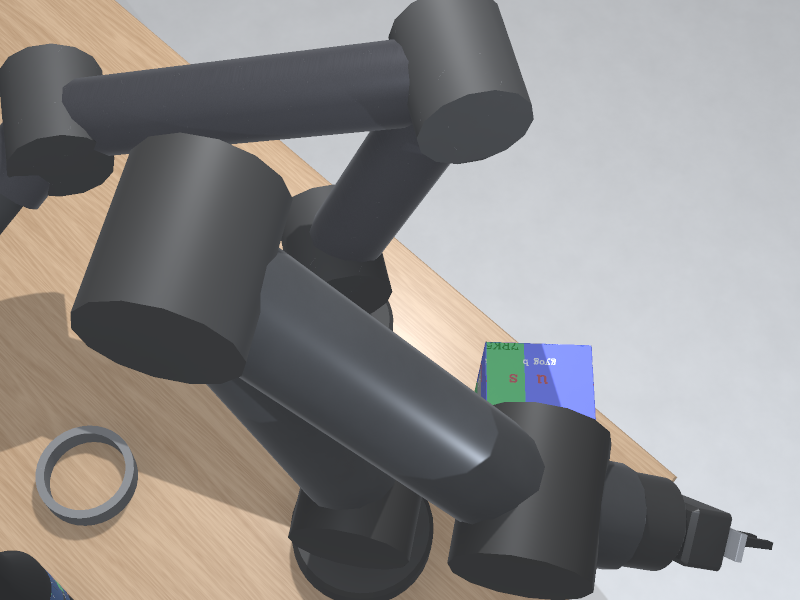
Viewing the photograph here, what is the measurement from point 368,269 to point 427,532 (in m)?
0.25

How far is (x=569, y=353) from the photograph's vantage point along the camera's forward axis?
1.02 metres

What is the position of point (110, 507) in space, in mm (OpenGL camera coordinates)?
(-270, -193, -1087)

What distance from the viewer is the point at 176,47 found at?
7.148ft

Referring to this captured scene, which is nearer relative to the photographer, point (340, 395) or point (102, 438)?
point (340, 395)

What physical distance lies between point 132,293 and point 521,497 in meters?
0.30

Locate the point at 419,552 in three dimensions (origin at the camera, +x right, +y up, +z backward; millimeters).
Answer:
(18, -230, -1065)

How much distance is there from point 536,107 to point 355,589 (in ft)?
4.21

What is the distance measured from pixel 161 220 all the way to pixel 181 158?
4.1 centimetres

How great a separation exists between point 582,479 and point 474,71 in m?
0.29

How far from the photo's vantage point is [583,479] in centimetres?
78.8

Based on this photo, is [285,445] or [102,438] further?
[102,438]

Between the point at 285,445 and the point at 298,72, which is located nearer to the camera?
the point at 285,445

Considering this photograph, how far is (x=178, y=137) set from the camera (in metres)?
0.66

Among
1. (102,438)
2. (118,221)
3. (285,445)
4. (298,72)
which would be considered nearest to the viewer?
(118,221)

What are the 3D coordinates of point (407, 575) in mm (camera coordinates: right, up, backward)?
(7, -249, -1055)

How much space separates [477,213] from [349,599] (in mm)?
1078

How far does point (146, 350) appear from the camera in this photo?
66.0 cm

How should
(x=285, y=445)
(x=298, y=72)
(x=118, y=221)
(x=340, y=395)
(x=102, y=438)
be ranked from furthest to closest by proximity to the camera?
(x=102, y=438) → (x=298, y=72) → (x=285, y=445) → (x=340, y=395) → (x=118, y=221)

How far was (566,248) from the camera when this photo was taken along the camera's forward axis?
2.00 meters

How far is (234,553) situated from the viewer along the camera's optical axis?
1.09 m

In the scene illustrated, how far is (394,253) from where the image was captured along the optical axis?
1.25 metres

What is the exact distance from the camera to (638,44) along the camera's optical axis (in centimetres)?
221.4
